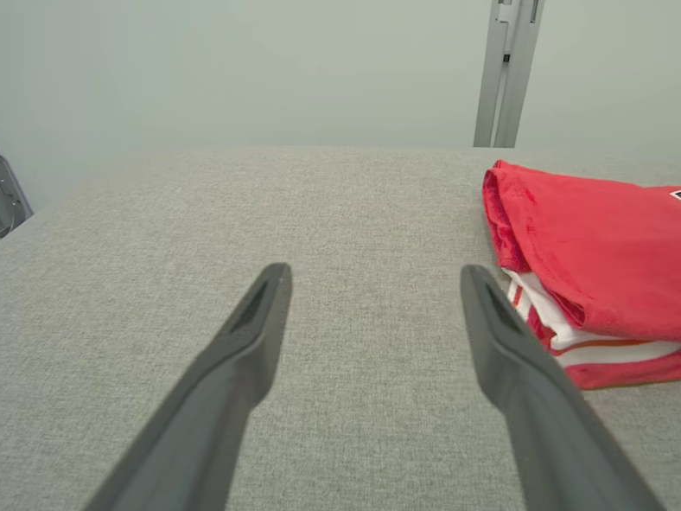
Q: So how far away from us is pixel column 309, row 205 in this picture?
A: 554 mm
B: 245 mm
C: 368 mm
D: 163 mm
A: C
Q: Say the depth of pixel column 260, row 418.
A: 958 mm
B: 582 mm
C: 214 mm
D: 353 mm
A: C
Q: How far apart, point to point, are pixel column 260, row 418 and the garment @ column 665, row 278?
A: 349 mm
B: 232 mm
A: B
